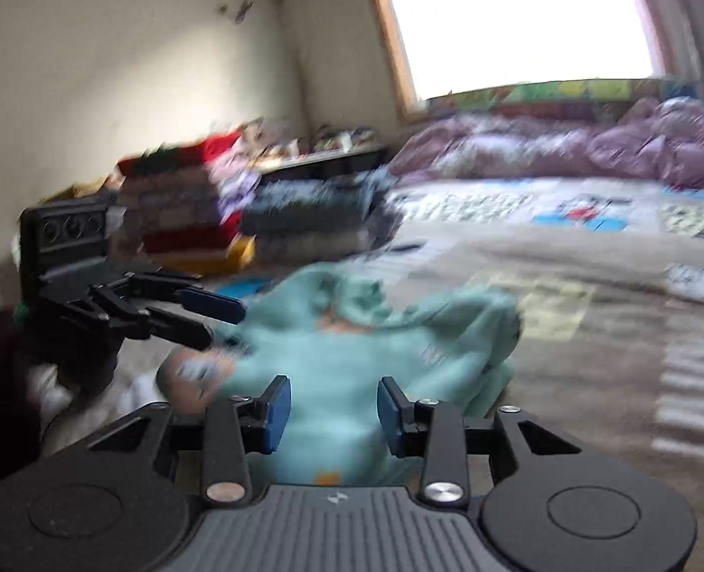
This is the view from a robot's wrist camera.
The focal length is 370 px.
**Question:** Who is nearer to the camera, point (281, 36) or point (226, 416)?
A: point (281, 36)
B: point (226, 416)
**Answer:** B

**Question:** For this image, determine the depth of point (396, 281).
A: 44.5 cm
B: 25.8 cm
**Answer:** A

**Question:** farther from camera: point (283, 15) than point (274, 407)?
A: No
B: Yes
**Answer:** B

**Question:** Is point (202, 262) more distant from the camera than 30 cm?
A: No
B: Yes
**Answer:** B

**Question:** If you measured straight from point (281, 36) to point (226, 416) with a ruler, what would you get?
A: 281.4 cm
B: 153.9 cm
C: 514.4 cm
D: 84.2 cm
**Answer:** A

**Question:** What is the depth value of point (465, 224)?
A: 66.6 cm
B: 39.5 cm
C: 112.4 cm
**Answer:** A

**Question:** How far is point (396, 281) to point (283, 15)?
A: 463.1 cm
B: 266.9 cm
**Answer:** B

